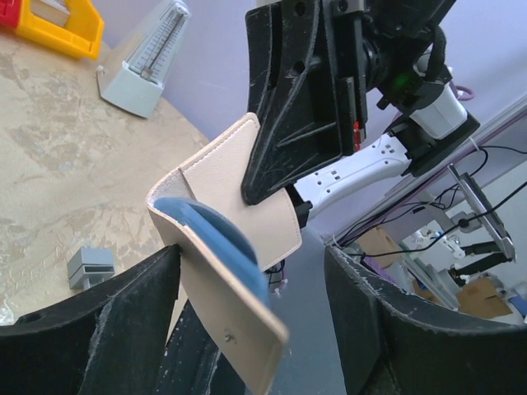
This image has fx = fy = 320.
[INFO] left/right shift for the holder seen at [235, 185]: left 9 mm
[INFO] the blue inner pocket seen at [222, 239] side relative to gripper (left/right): left
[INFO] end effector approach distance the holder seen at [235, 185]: 42 mm
